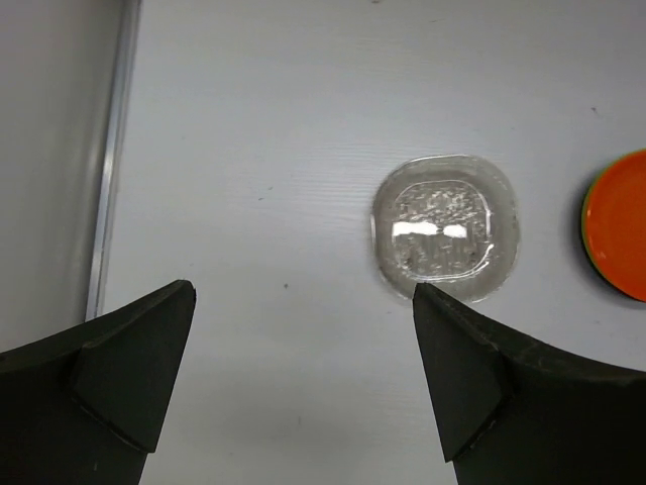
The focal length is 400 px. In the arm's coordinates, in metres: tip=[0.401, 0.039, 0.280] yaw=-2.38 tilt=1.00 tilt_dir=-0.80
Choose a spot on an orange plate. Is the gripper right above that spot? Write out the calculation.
Orange plate: pixel (616, 201)
Going straight down, the gripper lands at: (315, 290)
Offset right in the picture ≈ 0.305 m
Offset up in the picture ≈ 0.091 m
Picture right, in the arm's axes = (cos(yaw), sin(yaw)) = (cos(-2.38), sin(-2.38)) = (-0.724, -0.690)
Picture up, in the arm's axes = (-sin(yaw), cos(yaw)) = (0.690, -0.724)
Move = offset right × picture right + offset up × picture up = 0.305 × (-0.724, -0.690) + 0.091 × (0.690, -0.724) = (-0.158, -0.276) m
Goal = tip + move = (0.401, 0.039) + (-0.158, -0.276) = (0.243, -0.237) m
Length of the move = √((-0.158)² + (-0.276)²) = 0.318 m
Lined up (within 0.02 m)? 0.318 ≥ 0.02, so no
